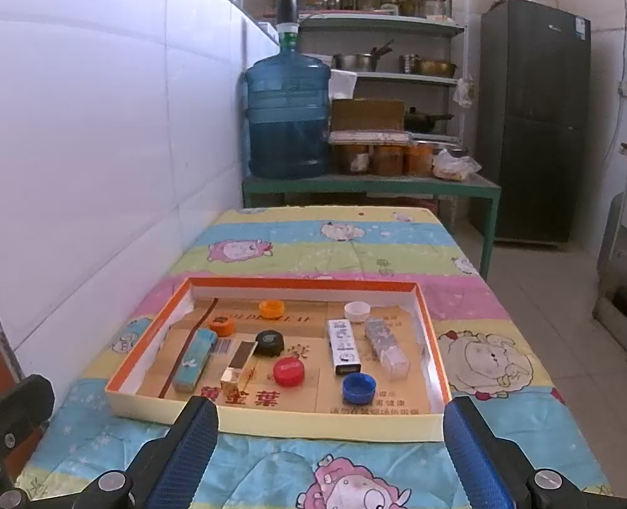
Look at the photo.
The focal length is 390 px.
Determine whether the light-blue case at (189,362) is located at a distance greater than 0.5 m from the camera. (yes/no) -> No
Can you estimate how far the light-blue case at (189,362) is from the blue cap at (357,386)? -> About 0.165 m, straight-line.
What's the distance to the white box at (343,346) from the camera position? -> Somewhere near 0.378 m.
